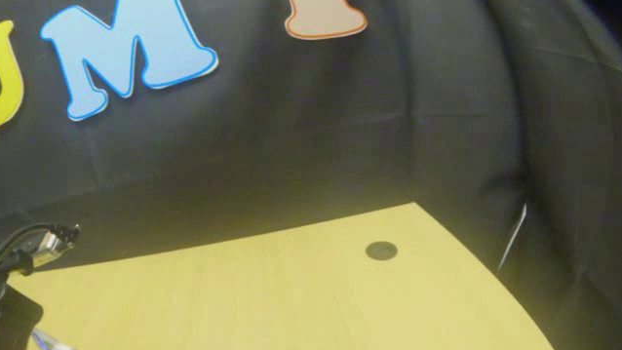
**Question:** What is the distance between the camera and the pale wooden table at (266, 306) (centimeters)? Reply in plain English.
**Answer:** In camera coordinates, the pale wooden table at (266, 306) has a depth of 41.2cm.

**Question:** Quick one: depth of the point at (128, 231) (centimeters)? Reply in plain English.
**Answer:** From the lens, the point at (128, 231) is about 60.7cm away.

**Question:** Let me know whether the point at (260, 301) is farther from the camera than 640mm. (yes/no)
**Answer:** No

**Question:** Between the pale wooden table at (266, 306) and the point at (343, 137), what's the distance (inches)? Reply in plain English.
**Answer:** A straight line from the pale wooden table at (266, 306) to the point at (343, 137) would be 14.4in long.

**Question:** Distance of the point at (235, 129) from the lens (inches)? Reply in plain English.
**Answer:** The point at (235, 129) appears at a camera distance of 22.0in.

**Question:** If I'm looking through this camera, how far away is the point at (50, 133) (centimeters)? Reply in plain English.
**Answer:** Seen from the camera, the point at (50, 133) lies at a depth of 52.7cm.

